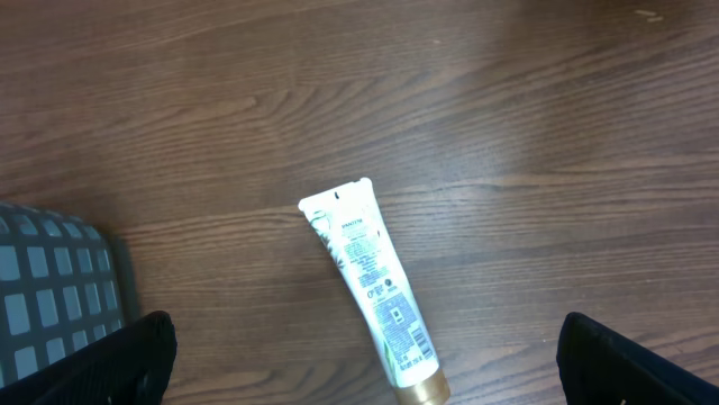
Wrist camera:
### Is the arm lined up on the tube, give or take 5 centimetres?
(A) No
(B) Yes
A

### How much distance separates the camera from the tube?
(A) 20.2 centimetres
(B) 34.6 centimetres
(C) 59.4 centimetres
B

